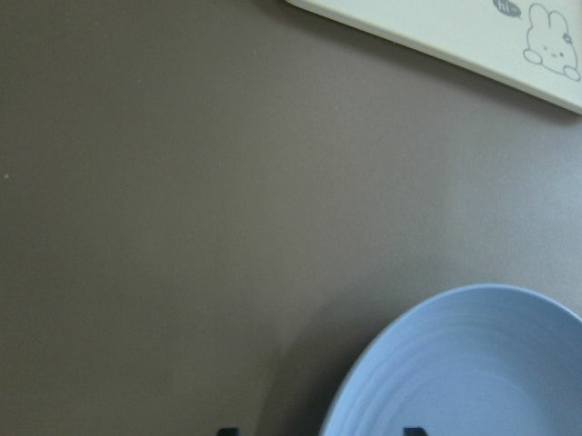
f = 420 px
The distance from the camera to the point at (283, 203) is 23 cm.
The distance from the camera to the point at (213, 371) is 20 cm.
The distance from the camera to the point at (385, 76) is 28 cm.
The distance from the camera to the point at (348, 195) is 25 cm.
The distance from the camera to the point at (137, 183) is 21 cm.
The distance from the camera to the point at (154, 416) is 19 cm.
The point at (546, 407) is at a depth of 25 cm.
Straight-line distance, the point at (348, 195) to the point at (546, 407): 17 cm.
